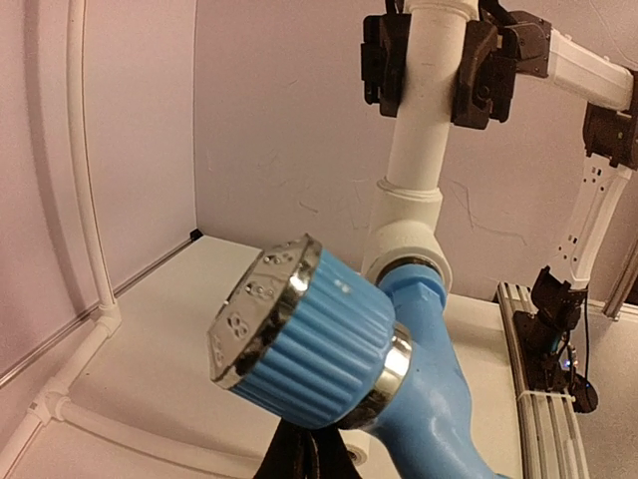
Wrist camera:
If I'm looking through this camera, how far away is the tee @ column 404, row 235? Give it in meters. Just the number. 0.143
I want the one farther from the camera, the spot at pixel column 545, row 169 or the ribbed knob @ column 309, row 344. spot at pixel column 545, row 169
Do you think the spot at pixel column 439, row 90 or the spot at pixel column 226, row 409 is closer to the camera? spot at pixel column 439, row 90
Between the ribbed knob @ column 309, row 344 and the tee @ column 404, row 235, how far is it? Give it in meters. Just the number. 0.089
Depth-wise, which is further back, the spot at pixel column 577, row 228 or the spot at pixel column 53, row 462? spot at pixel column 577, row 228
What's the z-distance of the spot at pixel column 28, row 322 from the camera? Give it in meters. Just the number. 0.418
